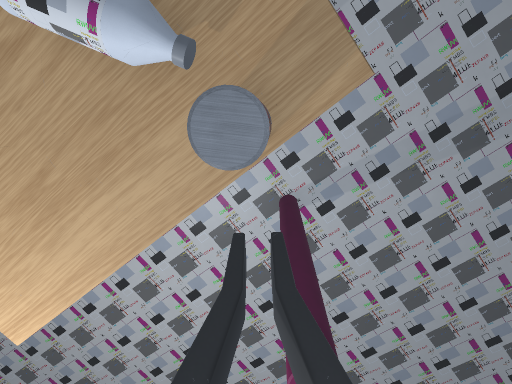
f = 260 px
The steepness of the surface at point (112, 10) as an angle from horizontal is 11 deg.
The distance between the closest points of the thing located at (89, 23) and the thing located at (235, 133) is 4.9 cm.
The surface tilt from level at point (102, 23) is 13 deg.
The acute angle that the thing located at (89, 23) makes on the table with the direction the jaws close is 23 deg.
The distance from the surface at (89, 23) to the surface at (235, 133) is 18.2 cm.
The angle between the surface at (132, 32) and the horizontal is 30 deg.
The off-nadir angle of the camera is 17 deg.
